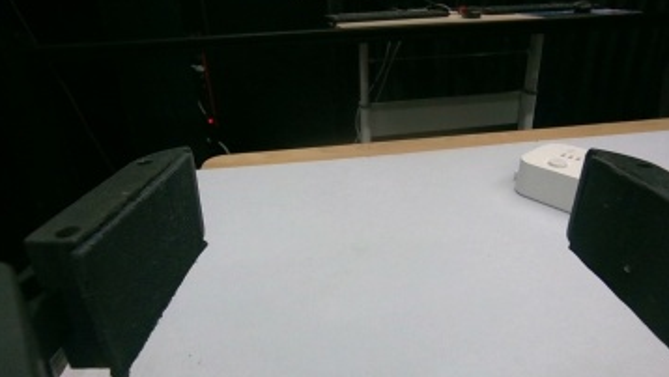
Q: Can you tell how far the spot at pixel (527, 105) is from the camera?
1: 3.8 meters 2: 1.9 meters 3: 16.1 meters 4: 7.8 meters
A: 2
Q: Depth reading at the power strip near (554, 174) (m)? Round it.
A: 0.3 meters
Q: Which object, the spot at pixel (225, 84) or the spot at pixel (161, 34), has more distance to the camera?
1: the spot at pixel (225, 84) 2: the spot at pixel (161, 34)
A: 1
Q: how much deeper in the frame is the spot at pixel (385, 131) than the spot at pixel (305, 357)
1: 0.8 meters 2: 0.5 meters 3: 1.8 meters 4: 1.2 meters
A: 3
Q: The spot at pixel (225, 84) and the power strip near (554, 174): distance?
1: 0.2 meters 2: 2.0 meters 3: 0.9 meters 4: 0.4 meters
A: 2
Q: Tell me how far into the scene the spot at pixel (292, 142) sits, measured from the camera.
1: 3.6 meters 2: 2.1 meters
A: 2
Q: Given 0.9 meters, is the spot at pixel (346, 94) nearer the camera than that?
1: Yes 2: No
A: 2
